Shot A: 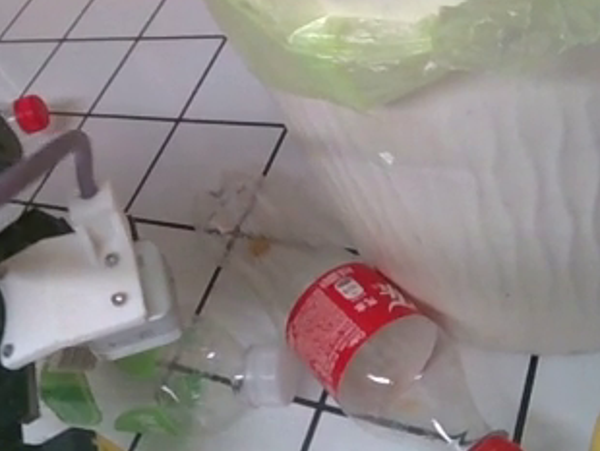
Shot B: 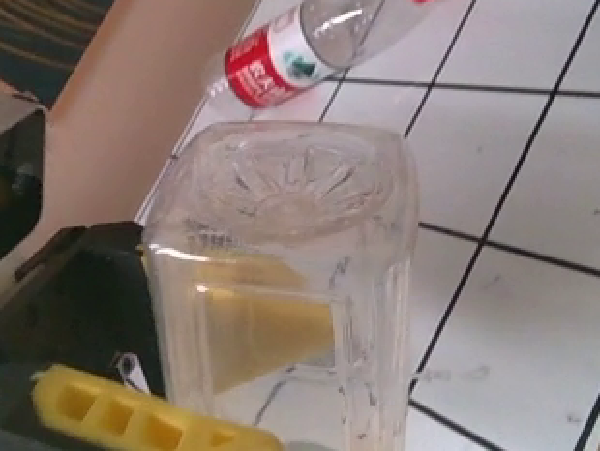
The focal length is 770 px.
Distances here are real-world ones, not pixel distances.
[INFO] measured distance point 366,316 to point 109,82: 686 mm
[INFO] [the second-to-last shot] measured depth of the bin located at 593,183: 285 mm
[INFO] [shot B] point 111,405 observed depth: 185 mm
